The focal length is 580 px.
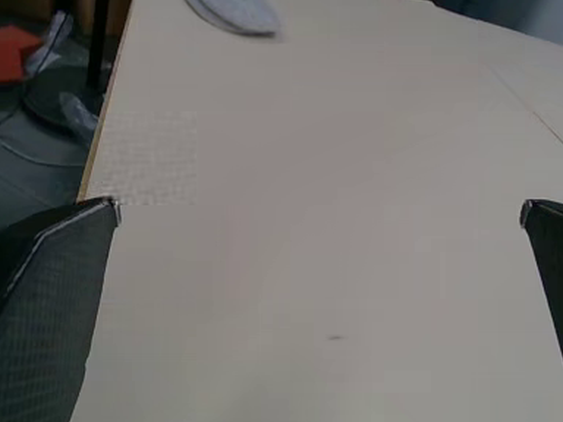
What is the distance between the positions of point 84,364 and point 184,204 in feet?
0.642

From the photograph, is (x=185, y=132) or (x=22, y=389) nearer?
(x=22, y=389)

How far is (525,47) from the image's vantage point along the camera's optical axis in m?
0.750

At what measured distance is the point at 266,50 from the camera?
0.469 m

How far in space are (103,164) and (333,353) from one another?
5.80 inches

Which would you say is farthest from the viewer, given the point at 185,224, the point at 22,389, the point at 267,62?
the point at 267,62

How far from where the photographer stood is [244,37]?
47.8 centimetres

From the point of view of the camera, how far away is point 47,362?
73 mm

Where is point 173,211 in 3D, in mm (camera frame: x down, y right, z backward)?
(0, -51, -273)

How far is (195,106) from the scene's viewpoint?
0.365m

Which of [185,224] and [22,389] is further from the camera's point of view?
[185,224]

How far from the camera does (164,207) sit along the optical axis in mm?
274

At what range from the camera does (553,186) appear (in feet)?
1.370

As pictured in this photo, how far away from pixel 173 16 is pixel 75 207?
41.6 centimetres

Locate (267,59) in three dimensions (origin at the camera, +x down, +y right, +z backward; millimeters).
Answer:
(-122, -11, -456)

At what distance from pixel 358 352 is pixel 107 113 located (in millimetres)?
196

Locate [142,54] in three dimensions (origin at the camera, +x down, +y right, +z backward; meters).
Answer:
(-0.111, -0.098, -0.403)

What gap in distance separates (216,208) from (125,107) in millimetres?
101

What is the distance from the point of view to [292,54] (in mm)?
479

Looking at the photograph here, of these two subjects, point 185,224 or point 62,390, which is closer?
point 62,390

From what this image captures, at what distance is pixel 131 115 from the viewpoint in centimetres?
33.3

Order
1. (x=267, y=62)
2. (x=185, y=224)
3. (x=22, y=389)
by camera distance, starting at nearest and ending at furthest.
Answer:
(x=22, y=389), (x=185, y=224), (x=267, y=62)

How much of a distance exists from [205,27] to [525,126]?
0.297 meters
